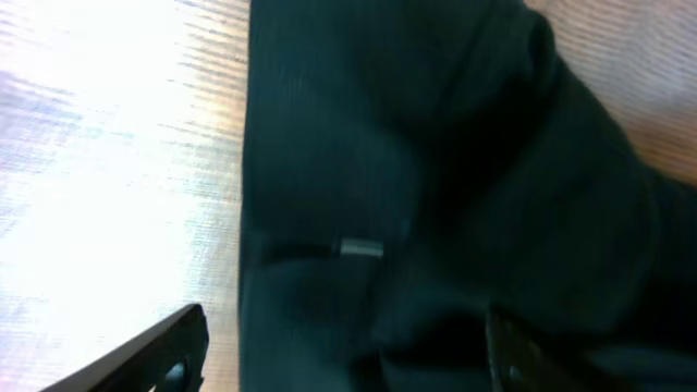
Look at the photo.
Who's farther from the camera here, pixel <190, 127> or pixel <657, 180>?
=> Pixel <657, 180>
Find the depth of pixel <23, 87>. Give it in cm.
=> About 10.4 centimeters
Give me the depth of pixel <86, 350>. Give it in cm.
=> About 14.6 centimeters
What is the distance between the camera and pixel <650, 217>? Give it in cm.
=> About 14.5 centimeters
